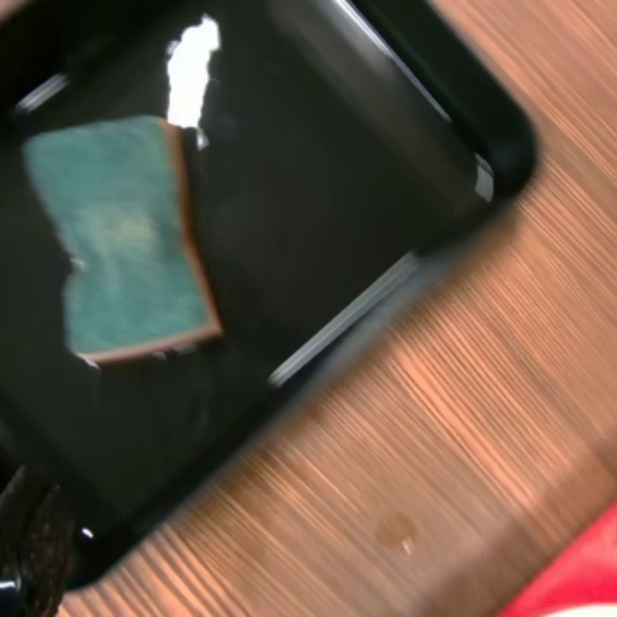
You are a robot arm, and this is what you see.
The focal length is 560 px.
The green scouring sponge located at column 107, row 165 is roughly 1.9 inches across.
The length of the green scouring sponge located at column 107, row 165 is about 3.7 inches.
The green scouring sponge located at column 107, row 165 is at a depth of 8.7 inches.
